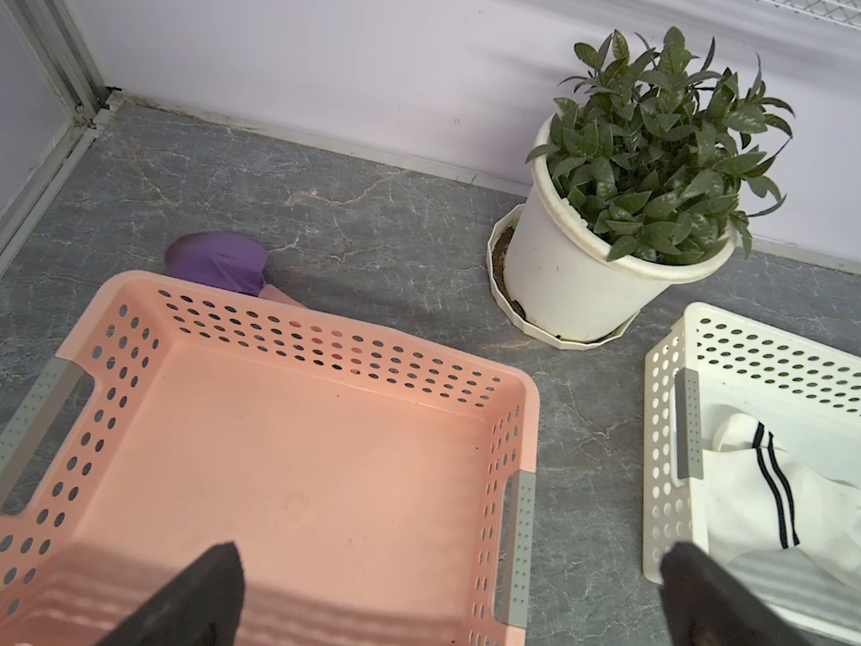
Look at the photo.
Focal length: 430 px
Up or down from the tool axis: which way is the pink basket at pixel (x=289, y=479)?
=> down
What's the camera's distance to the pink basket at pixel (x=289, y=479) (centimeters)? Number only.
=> 32.4
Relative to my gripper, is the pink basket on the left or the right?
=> left
